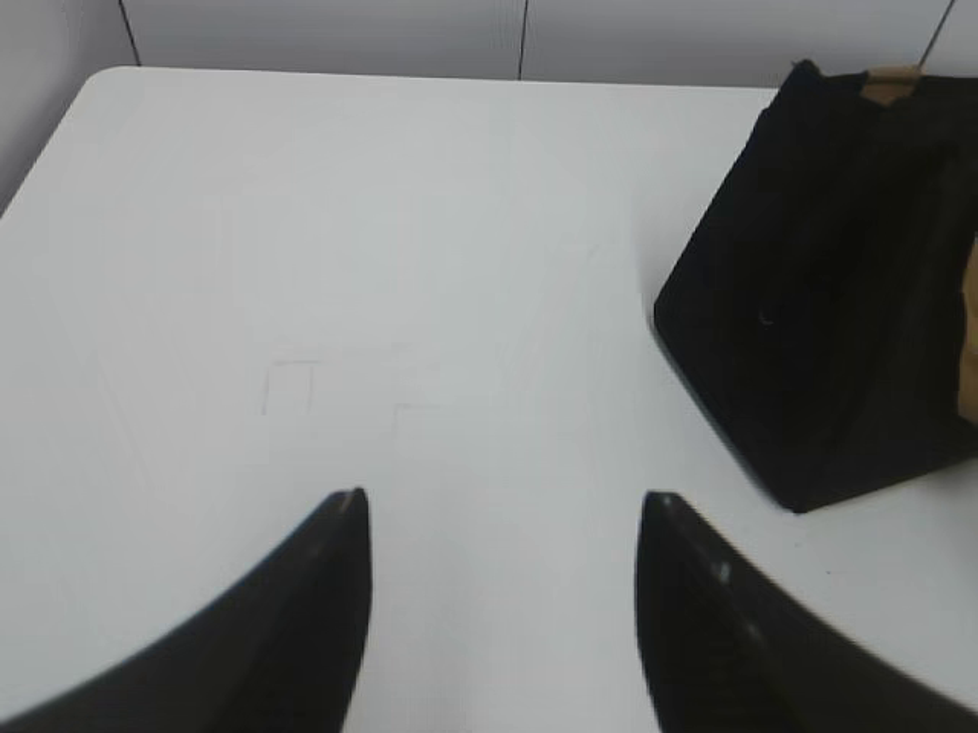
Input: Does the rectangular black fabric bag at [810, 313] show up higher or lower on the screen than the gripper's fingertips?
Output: higher
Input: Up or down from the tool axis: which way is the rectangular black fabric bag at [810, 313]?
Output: down
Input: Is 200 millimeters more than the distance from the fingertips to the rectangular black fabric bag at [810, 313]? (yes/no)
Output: no
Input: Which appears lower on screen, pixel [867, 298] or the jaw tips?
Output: the jaw tips
